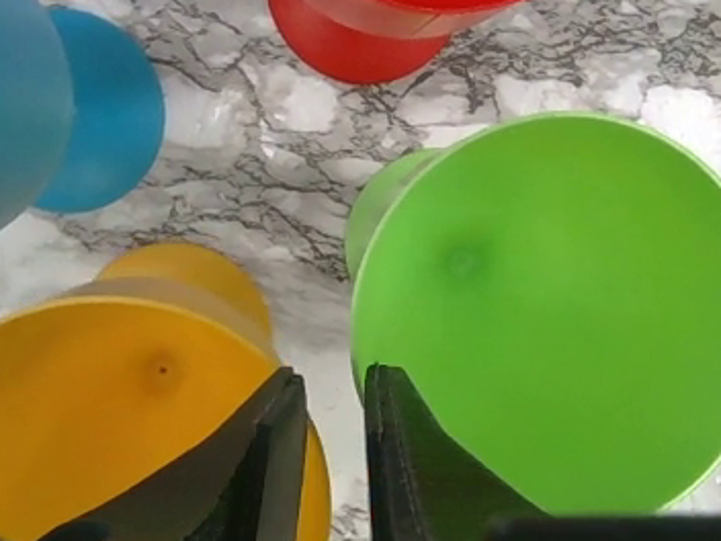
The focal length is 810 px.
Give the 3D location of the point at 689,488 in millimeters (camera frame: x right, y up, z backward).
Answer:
(65, -43, -155)

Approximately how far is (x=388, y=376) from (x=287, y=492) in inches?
1.15

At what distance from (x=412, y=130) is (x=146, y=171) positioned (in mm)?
102

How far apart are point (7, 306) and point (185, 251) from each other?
73 mm

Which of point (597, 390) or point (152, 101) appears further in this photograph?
point (152, 101)

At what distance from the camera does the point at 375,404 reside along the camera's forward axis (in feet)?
0.399

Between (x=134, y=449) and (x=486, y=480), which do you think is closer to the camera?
(x=486, y=480)

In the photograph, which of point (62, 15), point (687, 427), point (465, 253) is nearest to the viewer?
point (687, 427)

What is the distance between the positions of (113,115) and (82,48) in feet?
0.083

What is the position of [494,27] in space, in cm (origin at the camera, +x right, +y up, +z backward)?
(5.1, 9.2, -30.6)

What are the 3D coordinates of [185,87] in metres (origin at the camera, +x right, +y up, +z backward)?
(-0.065, 0.069, -0.303)

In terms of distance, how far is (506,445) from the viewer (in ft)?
0.614

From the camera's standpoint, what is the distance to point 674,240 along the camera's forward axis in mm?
170

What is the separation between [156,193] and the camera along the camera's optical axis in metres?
0.307

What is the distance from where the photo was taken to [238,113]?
1.001 feet

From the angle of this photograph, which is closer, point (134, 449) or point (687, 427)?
point (687, 427)

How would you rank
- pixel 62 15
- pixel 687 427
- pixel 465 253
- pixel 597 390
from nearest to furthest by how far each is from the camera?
pixel 687 427, pixel 597 390, pixel 465 253, pixel 62 15

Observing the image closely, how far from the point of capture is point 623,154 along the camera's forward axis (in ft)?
0.525

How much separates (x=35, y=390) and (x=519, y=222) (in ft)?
0.449

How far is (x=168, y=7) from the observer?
299 mm

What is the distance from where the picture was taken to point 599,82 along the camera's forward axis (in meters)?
0.310

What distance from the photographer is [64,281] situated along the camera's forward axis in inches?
12.20

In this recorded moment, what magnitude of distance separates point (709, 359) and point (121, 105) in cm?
22.2
